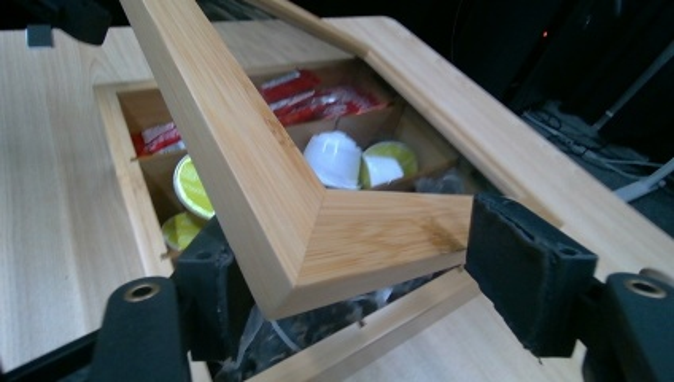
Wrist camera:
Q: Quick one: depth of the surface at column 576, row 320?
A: 2.6 inches.
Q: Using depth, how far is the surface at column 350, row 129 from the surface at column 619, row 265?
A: 11.6 inches.
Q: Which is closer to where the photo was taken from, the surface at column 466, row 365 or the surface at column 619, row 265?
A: The surface at column 466, row 365.
